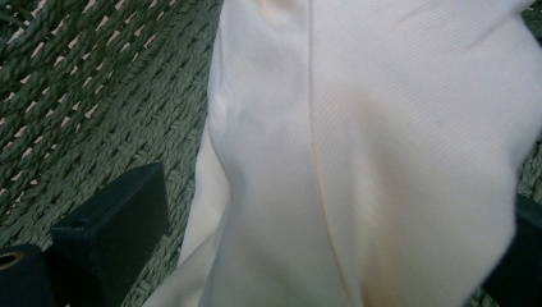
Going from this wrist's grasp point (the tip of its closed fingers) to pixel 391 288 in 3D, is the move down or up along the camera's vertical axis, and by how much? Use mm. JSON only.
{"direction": "down", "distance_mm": 19}

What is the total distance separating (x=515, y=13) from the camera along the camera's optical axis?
6.6 centimetres

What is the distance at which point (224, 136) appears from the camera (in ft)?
0.246

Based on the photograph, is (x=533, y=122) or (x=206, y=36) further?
(x=206, y=36)

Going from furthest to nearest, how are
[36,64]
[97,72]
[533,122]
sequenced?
[97,72] > [36,64] > [533,122]

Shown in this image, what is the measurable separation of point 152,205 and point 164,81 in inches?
3.85

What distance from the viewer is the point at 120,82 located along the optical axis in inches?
6.29

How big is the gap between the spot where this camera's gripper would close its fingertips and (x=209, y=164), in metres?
0.038

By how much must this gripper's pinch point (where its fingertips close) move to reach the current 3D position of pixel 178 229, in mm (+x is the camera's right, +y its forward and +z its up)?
(-53, 19, -30)

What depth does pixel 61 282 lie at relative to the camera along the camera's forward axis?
60 mm

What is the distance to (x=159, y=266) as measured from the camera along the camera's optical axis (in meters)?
0.126

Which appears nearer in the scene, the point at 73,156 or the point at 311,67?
the point at 311,67

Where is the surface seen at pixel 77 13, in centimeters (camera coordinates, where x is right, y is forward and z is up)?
(-8.4, 11.9, 6.0)

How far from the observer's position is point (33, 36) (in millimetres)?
110

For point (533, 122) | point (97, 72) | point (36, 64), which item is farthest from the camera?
point (97, 72)

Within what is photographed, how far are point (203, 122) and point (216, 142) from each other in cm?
7.7

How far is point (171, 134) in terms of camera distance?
0.148 metres

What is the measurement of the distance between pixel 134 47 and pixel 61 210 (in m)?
0.094

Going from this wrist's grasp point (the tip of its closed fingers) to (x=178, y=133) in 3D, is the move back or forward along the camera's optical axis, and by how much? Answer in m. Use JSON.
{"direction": "forward", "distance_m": 0.035}

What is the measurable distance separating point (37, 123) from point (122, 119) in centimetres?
3.7

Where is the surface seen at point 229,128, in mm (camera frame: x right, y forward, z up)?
(-11, 75, 7)

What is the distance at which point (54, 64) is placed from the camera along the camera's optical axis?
0.404 ft

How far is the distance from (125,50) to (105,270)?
0.426ft

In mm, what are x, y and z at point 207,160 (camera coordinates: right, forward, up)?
(-28, 123, -3)

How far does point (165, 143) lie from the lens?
146 millimetres

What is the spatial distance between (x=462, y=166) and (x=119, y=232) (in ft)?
0.245

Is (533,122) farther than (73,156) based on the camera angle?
No
